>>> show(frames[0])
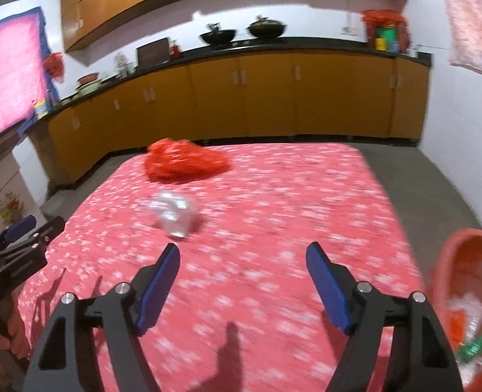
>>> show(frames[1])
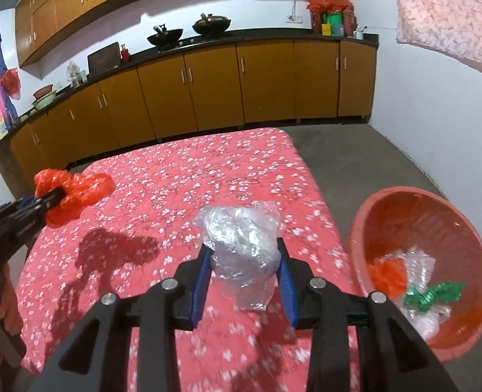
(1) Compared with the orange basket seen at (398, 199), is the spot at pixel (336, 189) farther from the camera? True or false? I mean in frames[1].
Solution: True
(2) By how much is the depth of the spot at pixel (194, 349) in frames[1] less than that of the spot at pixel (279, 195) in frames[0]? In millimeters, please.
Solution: 138 mm
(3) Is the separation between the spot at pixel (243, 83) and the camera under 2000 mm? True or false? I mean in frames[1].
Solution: True
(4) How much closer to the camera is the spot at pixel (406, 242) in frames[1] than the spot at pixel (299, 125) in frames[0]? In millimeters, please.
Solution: 1148 mm
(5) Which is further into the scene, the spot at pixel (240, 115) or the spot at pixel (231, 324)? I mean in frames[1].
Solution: The spot at pixel (240, 115)
